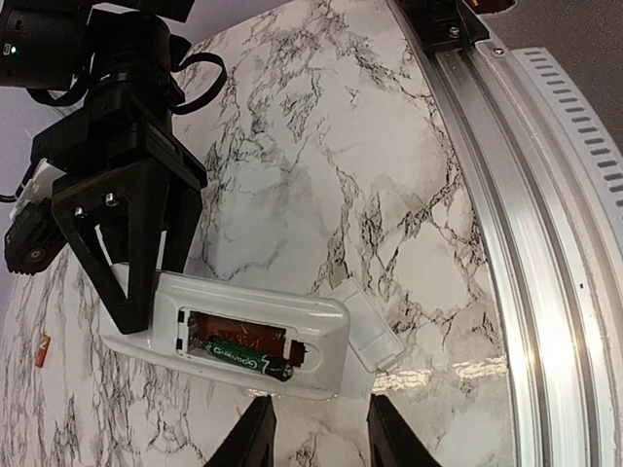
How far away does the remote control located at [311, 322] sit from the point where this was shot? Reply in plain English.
The camera sees the remote control located at [311, 322] at a depth of 136 mm.
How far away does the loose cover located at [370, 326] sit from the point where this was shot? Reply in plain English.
The camera sees the loose cover located at [370, 326] at a depth of 183 mm.
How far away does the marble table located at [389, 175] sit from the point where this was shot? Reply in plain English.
The camera sees the marble table located at [389, 175] at a depth of 223 mm.
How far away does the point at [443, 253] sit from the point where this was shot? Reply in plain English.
The camera sees the point at [443, 253] at a depth of 186 mm.
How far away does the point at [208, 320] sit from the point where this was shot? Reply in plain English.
The camera sees the point at [208, 320] at a depth of 146 mm.
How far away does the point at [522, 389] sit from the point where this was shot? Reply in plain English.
The camera sees the point at [522, 389] at a depth of 138 mm.
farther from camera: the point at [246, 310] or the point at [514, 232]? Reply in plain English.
Of the point at [246, 310] and the point at [514, 232], the one farther from the camera is the point at [514, 232].
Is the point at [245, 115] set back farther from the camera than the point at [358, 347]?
Yep.
